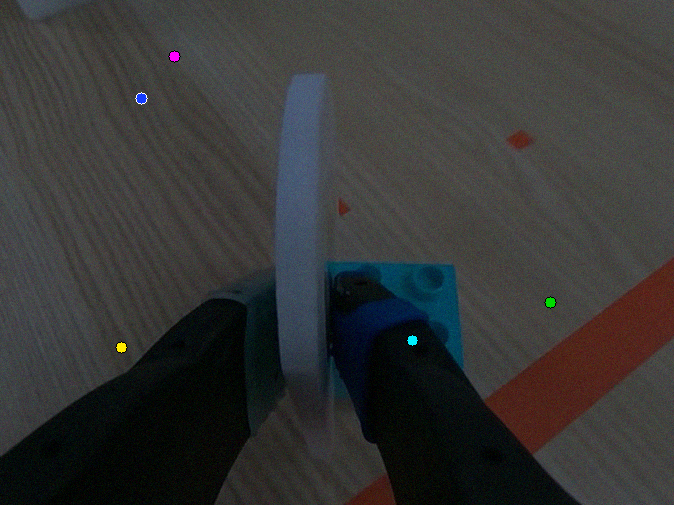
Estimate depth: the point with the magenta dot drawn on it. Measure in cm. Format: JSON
{"answer_cm": 25.1}

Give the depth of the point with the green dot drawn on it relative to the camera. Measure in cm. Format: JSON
{"answer_cm": 17.0}

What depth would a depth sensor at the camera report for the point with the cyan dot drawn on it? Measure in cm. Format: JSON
{"answer_cm": 9.3}

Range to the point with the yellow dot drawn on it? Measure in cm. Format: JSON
{"answer_cm": 16.6}

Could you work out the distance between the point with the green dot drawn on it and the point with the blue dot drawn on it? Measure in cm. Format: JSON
{"answer_cm": 18.8}

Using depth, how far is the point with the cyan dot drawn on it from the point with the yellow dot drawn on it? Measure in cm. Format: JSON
{"answer_cm": 11.0}

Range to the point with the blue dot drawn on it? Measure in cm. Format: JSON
{"answer_cm": 23.5}

